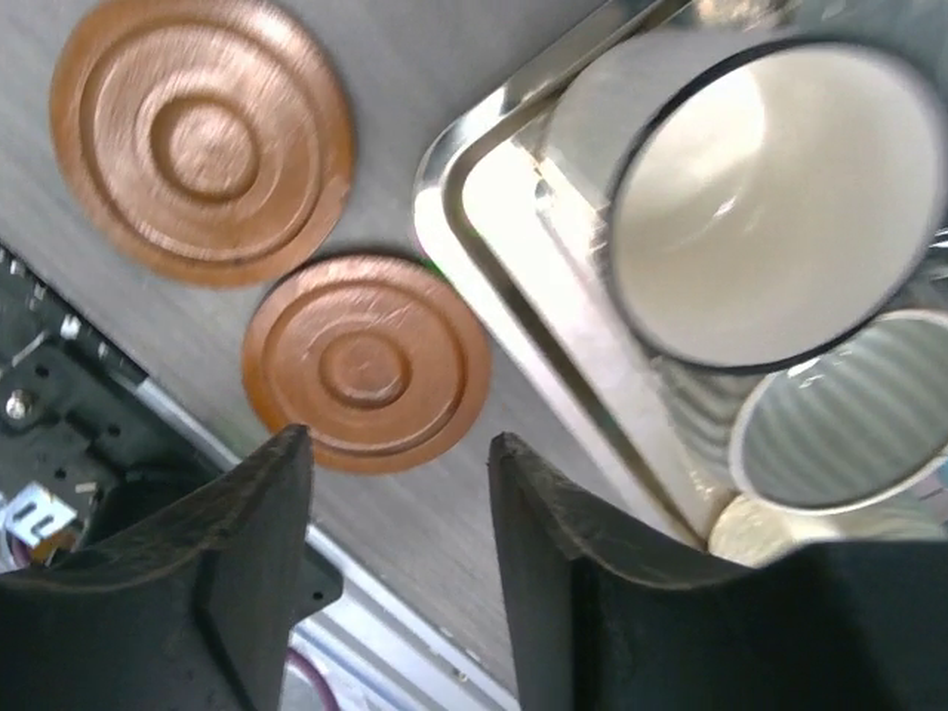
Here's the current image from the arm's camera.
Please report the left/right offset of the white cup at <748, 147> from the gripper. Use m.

right: 0.134

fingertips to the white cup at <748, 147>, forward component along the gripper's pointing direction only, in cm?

13.9

